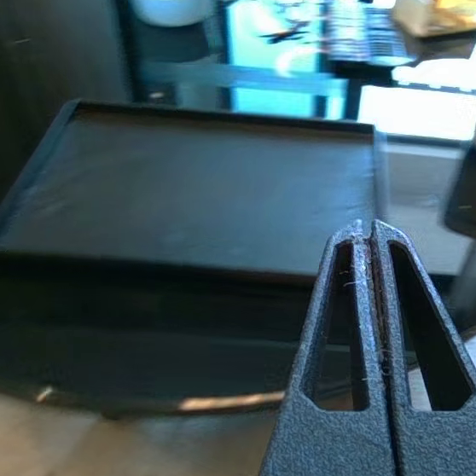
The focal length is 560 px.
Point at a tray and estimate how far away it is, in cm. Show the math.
Pixel: (153, 186)
Edge pixels: (20, 175), (383, 206)
Size in the image = √((383 − 20)² + (206 − 175)²) = 364 px
Actual size ≈ 35.7 cm
Depth = focal length × actual size / size in the image = 560 × 35.7 / 364 = 54.9 cm
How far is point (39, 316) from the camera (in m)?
0.442
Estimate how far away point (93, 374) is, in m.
0.409
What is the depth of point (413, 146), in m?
0.658
